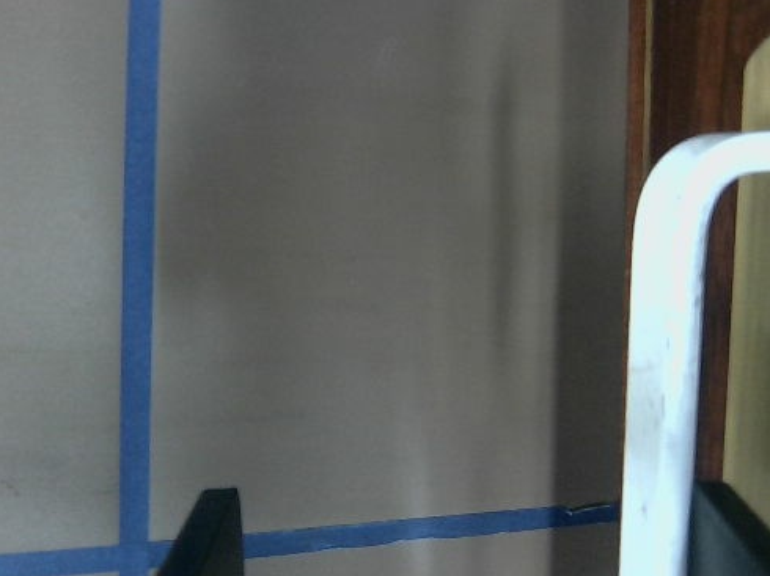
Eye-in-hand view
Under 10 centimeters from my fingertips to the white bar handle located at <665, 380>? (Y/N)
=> Y
